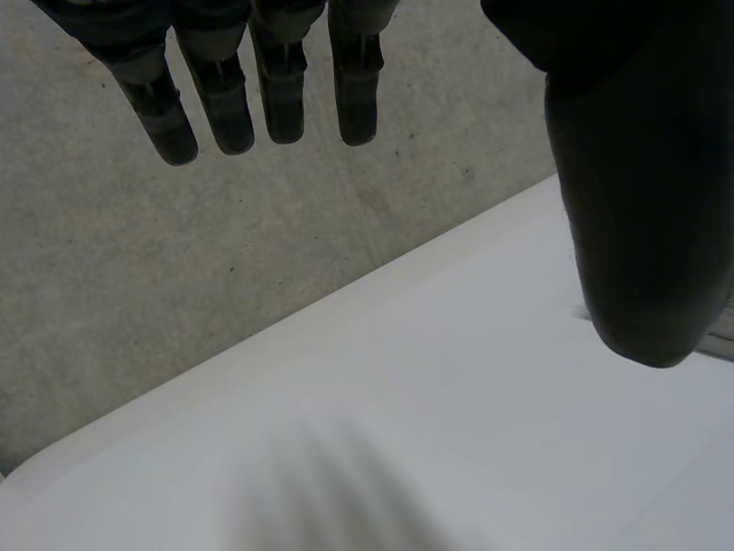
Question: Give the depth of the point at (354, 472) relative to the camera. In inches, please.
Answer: ~11.4 in

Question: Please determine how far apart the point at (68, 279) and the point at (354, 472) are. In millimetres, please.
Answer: ~476 mm

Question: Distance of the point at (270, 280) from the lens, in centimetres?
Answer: ~66.0 cm

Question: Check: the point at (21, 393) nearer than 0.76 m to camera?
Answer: Yes

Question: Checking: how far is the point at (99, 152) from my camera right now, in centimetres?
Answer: ~56.0 cm

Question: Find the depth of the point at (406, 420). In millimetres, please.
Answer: ~318 mm

